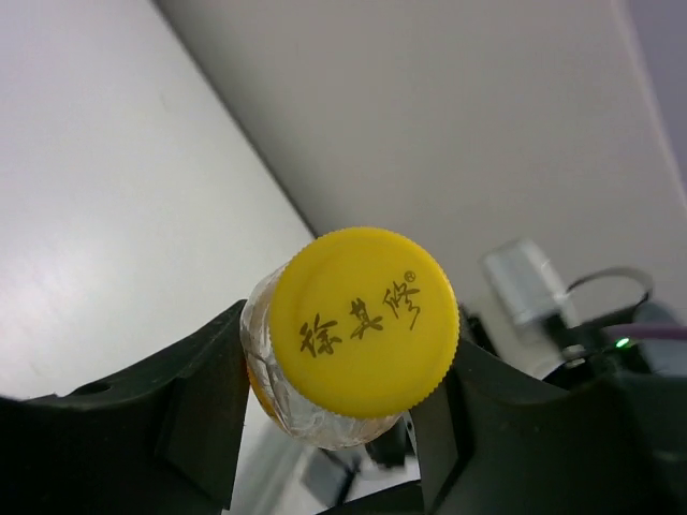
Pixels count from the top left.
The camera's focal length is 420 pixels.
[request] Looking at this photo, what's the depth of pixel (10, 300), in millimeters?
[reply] 404 millimeters
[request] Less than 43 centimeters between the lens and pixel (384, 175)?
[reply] no
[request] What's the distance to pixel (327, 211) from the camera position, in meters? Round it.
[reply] 0.84 meters
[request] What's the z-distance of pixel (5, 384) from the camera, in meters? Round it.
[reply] 0.38 meters
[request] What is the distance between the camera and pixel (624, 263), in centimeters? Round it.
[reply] 67 centimeters
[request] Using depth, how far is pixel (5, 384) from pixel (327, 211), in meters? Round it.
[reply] 0.57 meters
